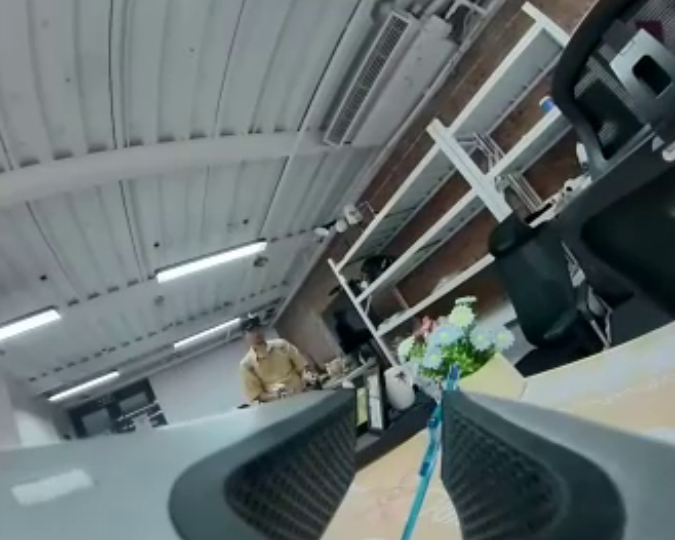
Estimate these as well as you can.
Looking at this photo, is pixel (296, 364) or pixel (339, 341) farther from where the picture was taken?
Pixel (339, 341)
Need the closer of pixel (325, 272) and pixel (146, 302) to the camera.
Pixel (146, 302)
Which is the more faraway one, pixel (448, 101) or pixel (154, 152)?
Pixel (448, 101)
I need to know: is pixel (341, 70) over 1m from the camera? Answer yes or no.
Yes
